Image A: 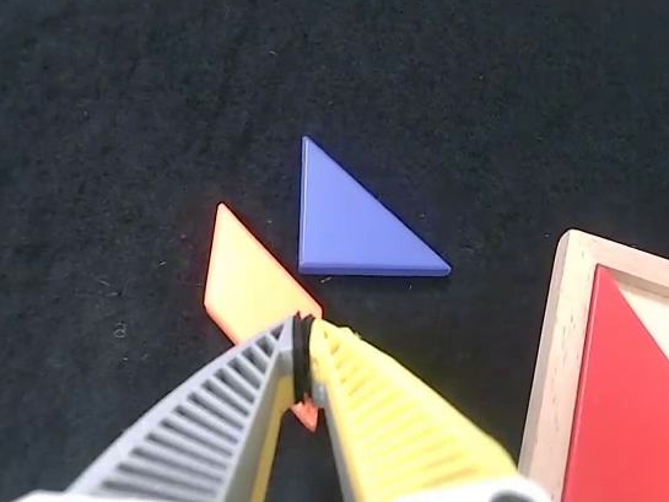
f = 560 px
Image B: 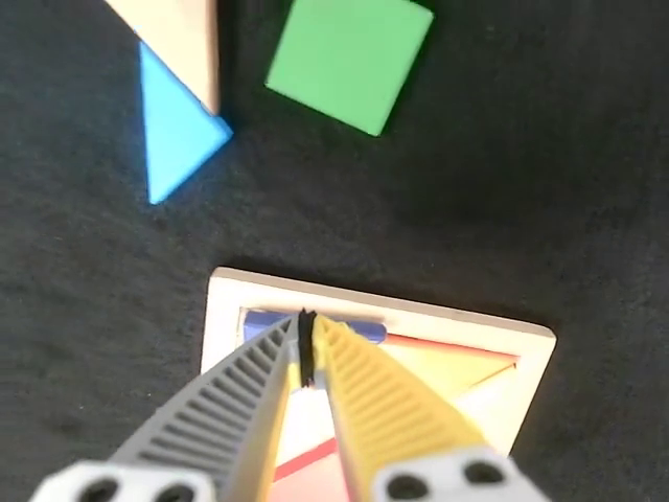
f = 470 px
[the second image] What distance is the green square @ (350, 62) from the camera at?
4.8 inches

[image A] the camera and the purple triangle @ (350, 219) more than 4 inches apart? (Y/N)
Y

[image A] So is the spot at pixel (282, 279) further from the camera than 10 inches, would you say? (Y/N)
N

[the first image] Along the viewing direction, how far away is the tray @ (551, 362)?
6.8 inches

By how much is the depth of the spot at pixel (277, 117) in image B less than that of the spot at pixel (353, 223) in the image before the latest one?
2.2 inches

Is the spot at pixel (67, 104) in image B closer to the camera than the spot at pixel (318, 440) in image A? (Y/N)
Y

